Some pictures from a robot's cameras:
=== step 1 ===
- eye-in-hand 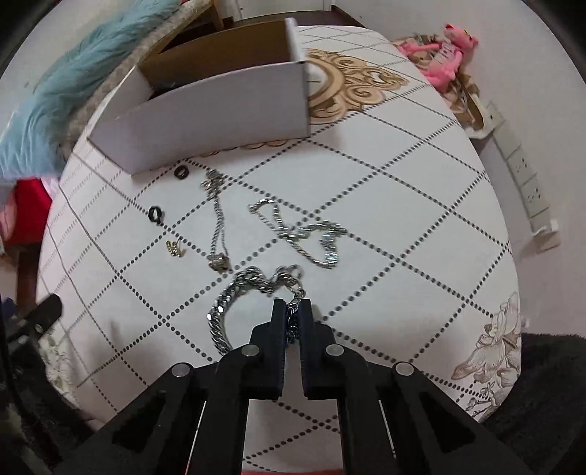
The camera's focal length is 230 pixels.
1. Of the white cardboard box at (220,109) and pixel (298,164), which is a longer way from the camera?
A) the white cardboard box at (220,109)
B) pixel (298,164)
B) pixel (298,164)
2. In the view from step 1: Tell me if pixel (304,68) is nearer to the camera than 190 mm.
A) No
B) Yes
B) Yes
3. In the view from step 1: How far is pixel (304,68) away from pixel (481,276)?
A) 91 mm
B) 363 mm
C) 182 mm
C) 182 mm
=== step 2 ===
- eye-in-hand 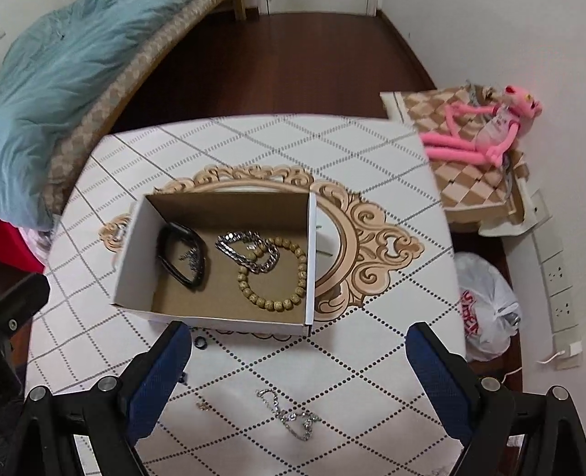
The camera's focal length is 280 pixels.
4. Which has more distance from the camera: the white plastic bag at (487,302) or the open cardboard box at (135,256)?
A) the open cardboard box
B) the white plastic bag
B) the white plastic bag
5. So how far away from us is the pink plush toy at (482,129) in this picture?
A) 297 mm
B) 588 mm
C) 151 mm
B) 588 mm
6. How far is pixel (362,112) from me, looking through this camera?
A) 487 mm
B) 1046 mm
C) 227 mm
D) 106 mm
B) 1046 mm
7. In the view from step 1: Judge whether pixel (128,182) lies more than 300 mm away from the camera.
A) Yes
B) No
B) No
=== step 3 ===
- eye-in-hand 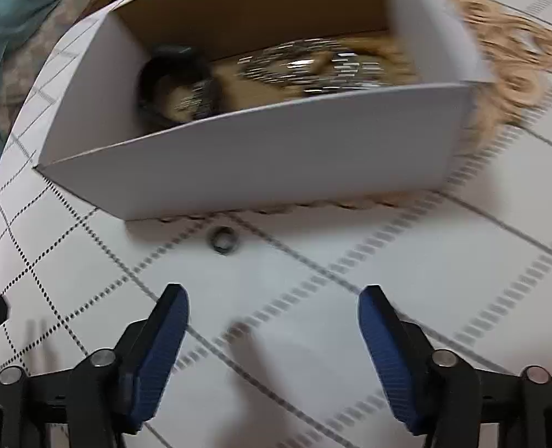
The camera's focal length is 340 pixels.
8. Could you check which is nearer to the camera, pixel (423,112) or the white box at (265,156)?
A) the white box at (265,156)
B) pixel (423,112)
B) pixel (423,112)
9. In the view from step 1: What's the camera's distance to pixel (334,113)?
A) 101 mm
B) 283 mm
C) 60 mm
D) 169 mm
D) 169 mm
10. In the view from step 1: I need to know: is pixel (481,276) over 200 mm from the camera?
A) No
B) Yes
A) No
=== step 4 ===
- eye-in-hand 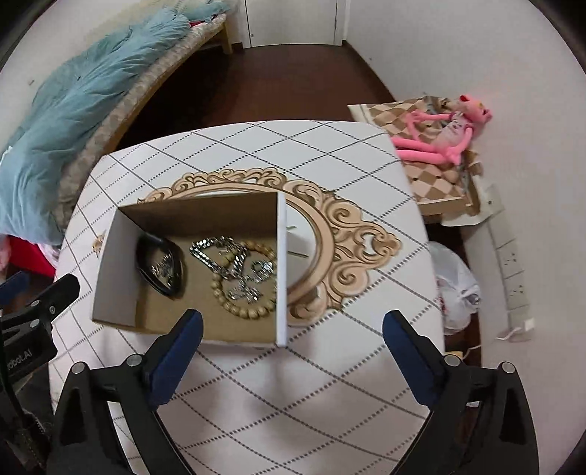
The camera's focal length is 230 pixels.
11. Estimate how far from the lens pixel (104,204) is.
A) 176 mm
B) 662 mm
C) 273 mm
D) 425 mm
C) 273 mm
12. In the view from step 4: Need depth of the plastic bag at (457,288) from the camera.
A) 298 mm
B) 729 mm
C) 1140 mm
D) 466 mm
D) 466 mm
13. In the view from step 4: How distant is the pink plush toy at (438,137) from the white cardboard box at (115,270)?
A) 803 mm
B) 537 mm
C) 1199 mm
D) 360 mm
A) 803 mm
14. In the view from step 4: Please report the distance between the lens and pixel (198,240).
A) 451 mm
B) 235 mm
B) 235 mm
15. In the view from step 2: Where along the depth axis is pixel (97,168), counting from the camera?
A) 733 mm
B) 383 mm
B) 383 mm
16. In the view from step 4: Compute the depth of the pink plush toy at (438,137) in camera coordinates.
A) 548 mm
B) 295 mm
A) 548 mm
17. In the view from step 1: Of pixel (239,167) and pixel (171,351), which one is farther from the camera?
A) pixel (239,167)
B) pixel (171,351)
A) pixel (239,167)
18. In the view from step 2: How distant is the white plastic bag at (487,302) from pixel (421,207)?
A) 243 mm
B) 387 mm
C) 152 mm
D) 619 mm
B) 387 mm
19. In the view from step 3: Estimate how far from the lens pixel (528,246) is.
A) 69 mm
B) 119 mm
B) 119 mm
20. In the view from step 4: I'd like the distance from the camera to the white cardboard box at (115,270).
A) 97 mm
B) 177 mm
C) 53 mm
B) 177 mm
